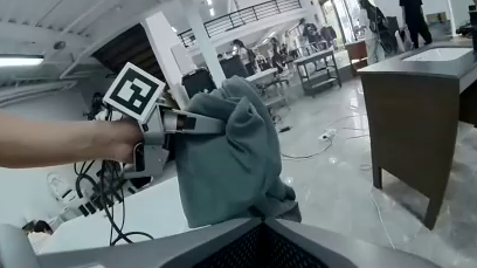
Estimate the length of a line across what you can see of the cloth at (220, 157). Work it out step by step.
True size ≈ 17.9 cm
Edge pixels: (176, 166), (278, 146)
Size in pixels = √((278 − 176)² + (166 − 146)²) = 104 px
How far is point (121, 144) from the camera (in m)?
0.224
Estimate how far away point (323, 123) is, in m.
2.139
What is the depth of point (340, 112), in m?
2.218
